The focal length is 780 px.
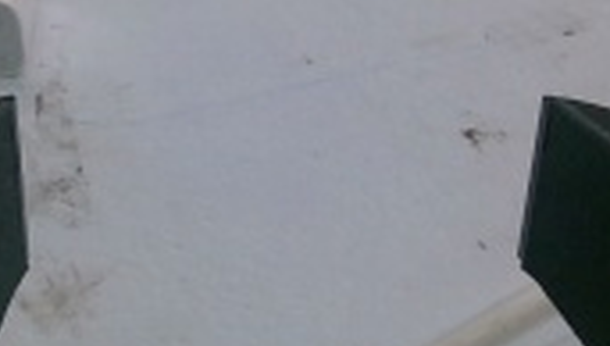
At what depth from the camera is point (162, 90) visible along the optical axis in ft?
0.777

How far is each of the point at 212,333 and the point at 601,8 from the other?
20.4 centimetres

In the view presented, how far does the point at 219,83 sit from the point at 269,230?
65 millimetres

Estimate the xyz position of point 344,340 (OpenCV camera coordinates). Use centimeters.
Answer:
(0.8, 3.6, 17.3)

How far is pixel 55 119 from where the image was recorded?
222 millimetres

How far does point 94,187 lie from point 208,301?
1.93 inches

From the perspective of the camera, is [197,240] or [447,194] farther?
[447,194]

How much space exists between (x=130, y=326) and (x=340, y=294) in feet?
0.160

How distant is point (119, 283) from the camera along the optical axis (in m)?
0.179

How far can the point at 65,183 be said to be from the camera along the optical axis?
7.95 inches

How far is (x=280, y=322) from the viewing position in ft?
0.576

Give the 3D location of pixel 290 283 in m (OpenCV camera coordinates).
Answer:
(-0.004, 0.026, 0.184)

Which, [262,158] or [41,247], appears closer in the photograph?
[41,247]

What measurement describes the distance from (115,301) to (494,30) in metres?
0.171

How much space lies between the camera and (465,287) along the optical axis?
0.619 ft

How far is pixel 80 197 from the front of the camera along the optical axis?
199 millimetres

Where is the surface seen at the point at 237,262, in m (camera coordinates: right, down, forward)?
(-0.017, 0.021, 0.187)

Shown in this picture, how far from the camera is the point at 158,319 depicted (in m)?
0.172

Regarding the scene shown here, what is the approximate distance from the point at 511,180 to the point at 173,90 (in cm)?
10.2

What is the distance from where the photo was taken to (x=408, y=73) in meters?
0.255
